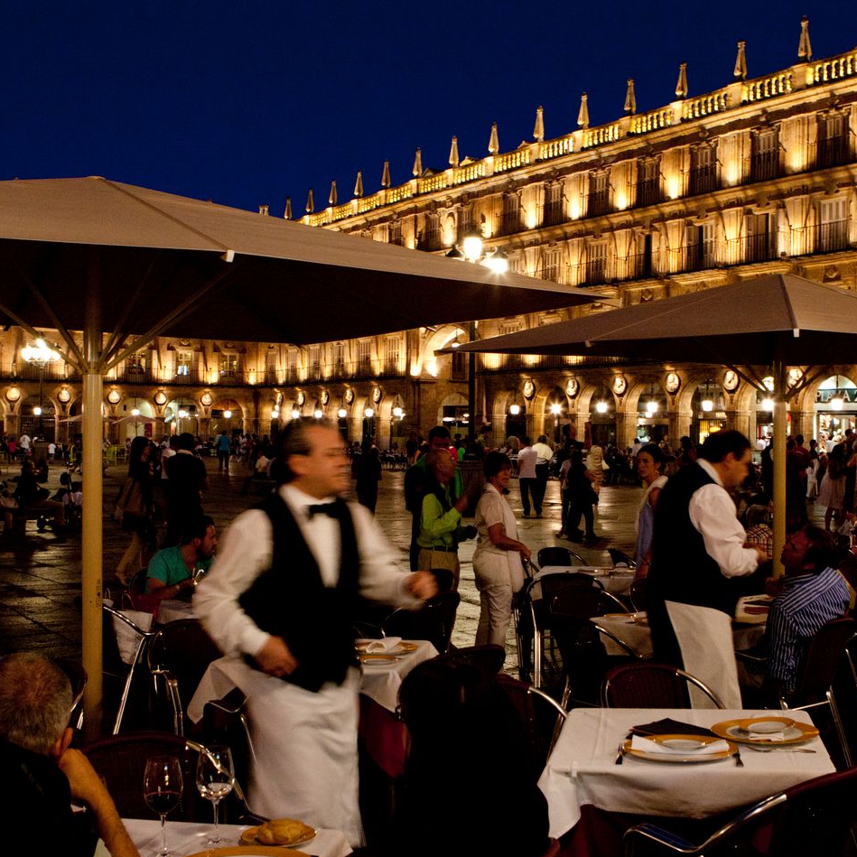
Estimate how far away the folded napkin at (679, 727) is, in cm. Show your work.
Edge pixels: (630, 729), (711, 730)
Actual span ≈ 25.2 cm
Span in the image = √((711 − 630)² + (730 − 729)²) = 81 px
Focal length ≈ 1110 px
Depth = focal length × actual span / span in the image = 1110 × 25.2 / 81 = 345.3 cm
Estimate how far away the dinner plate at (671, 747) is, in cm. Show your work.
Edge pixels: (620, 748), (734, 748)
Actual span ≈ 34.1 cm
Span in the image = 734 − 620 = 114 px
Depth = focal length × actual span / span in the image = 1110 × 34.1 / 114 = 332.0 cm
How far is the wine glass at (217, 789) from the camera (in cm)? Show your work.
Edge pixels: (207, 747), (218, 843)
Actual span ≈ 23.2 cm
Span in the image = √((218 − 207)² + (843 − 747)²) = 97 px
Depth = focal length × actual span / span in the image = 1110 × 23.2 / 97 = 265.5 cm
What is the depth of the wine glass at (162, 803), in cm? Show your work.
Edge pixels: (163, 755), (163, 856)
Actual span ≈ 22.4 cm
Span in the image = 856 − 755 = 101 px
Depth = focal length × actual span / span in the image = 1110 × 22.4 / 101 = 246.2 cm
